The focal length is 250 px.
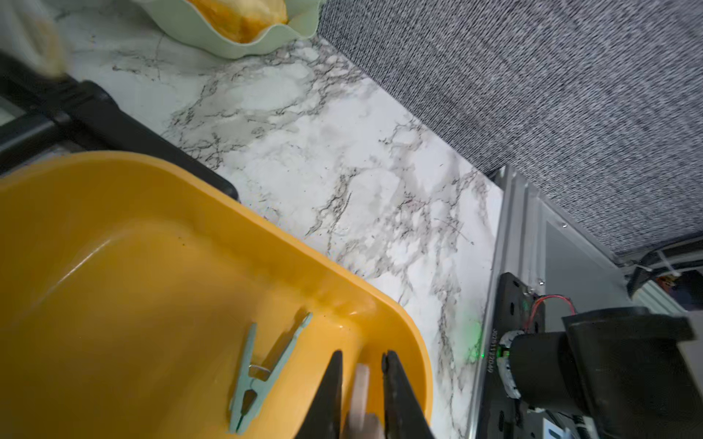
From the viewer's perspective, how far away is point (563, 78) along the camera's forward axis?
1.073ft

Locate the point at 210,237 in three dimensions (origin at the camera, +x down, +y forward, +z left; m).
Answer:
(0.009, 0.175, 0.107)

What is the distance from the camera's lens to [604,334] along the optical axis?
0.556 feet

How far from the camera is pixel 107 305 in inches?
5.78

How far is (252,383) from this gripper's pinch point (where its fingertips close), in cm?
10.3

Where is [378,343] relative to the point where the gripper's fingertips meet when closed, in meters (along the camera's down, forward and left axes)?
(0.039, 0.100, -0.015)

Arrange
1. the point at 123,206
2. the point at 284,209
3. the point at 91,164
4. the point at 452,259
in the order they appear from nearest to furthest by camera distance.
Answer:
the point at 91,164 → the point at 123,206 → the point at 284,209 → the point at 452,259

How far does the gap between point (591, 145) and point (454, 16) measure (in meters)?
0.268

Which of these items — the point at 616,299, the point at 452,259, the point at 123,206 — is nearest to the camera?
the point at 123,206

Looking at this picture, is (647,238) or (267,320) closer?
(267,320)

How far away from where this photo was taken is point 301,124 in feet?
0.885

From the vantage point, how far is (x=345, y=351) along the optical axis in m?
0.198

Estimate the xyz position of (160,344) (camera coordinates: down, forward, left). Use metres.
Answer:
(0.070, 0.152, 0.123)

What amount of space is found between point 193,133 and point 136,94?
0.051 m

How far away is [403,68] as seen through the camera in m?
0.398

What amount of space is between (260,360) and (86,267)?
118 mm

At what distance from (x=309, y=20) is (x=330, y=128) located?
105 mm

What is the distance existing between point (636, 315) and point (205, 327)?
0.940ft

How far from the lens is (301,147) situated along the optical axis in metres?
0.257

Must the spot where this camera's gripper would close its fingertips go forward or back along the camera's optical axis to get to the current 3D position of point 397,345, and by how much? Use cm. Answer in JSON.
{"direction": "forward", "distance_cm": 8.4}

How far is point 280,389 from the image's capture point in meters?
0.169

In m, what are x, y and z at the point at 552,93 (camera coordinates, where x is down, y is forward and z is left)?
(-0.171, 0.343, -0.269)

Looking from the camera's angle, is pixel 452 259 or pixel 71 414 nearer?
pixel 71 414

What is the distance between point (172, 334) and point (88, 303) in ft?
0.154

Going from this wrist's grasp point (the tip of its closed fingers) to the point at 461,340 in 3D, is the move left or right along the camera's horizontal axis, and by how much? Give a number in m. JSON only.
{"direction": "right", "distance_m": 0.106}

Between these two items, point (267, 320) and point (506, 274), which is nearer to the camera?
point (267, 320)

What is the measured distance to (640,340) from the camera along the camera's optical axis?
0.154 m
